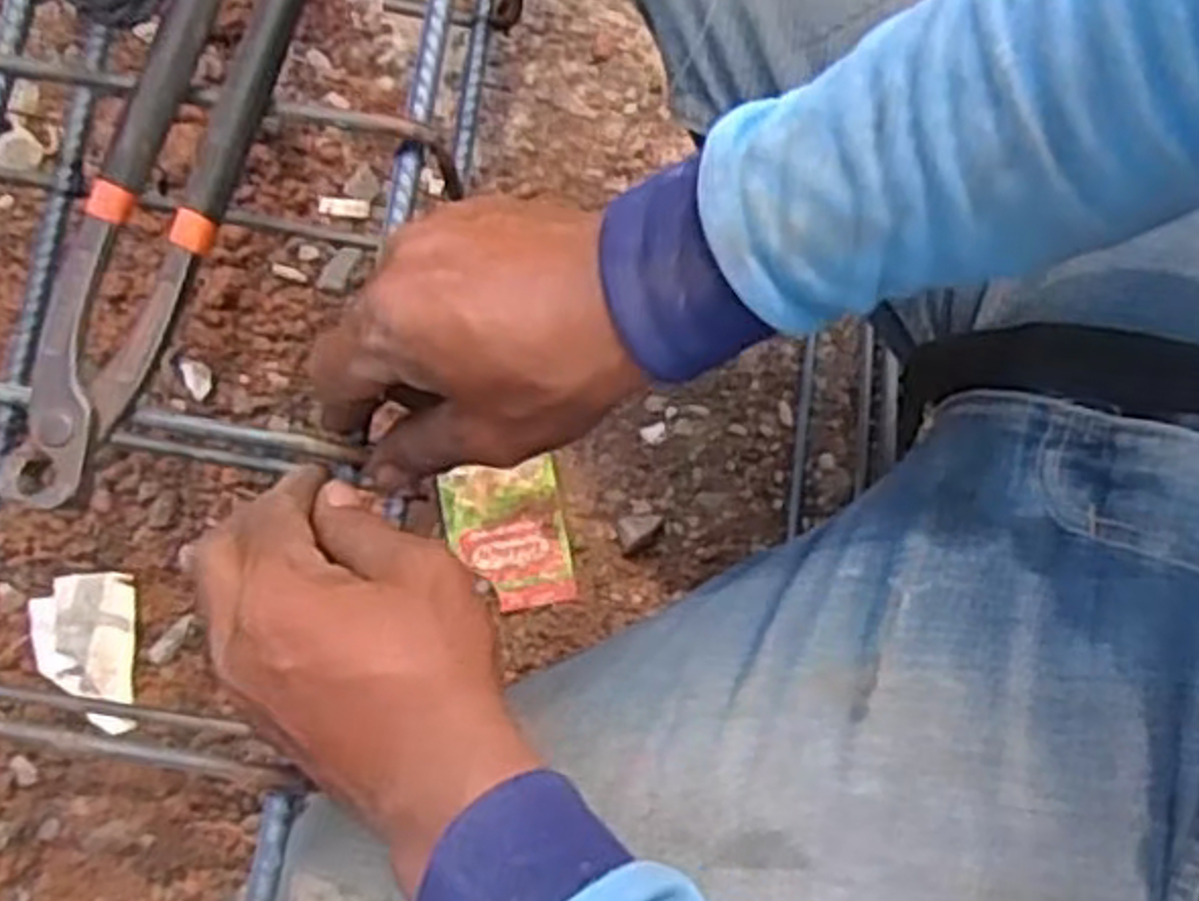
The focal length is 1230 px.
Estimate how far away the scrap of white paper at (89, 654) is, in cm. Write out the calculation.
Opposite edges: (109, 573), (109, 736)
Real span: about 8.7 cm
Span in the image = 736 - 573 = 163 px
Distance from the camera = focal length * real span / span in the image = 1230 * 8.7 / 163 = 65.7 cm
